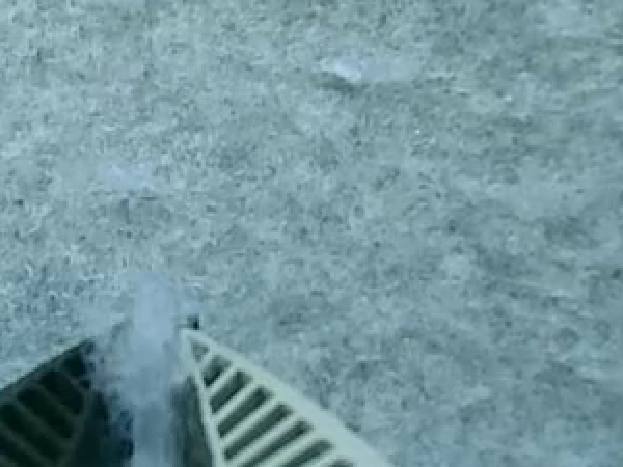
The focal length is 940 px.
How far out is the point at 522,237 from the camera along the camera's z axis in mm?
154

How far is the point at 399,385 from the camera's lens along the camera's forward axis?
0.151 metres

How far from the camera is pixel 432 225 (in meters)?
0.156

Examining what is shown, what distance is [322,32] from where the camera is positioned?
6.48 inches

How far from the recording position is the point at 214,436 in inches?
4.26

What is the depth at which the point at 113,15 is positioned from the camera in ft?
0.557

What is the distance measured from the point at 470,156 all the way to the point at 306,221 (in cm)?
2.8

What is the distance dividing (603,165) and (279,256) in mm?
52

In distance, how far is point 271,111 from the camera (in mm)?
162

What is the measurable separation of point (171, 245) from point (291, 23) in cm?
4.5

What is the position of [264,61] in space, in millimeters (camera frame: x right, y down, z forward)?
(-8, -30, 165)

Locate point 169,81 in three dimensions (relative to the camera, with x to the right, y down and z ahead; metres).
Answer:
(-0.025, -0.027, 0.166)

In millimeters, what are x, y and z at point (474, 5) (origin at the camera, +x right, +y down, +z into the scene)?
(27, -39, 163)

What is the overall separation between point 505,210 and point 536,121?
1.6 centimetres

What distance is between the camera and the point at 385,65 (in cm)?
16.2

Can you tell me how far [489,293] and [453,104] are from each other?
0.104 feet

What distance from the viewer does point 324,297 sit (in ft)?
0.507
